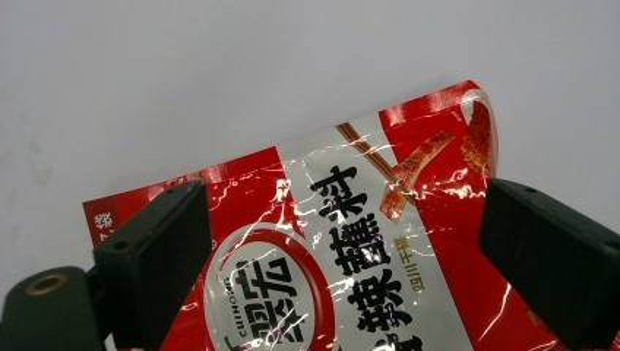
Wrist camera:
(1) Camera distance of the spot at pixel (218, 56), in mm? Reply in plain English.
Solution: The depth is 203mm.
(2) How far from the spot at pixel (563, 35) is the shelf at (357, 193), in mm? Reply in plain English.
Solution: I can't see the shelf here.
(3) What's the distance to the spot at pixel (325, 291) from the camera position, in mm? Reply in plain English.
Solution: The camera is 158mm from the spot at pixel (325, 291).
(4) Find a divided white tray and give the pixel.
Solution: This image doesn't seem to have a divided white tray in it.
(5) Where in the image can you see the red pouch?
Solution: (351, 242)
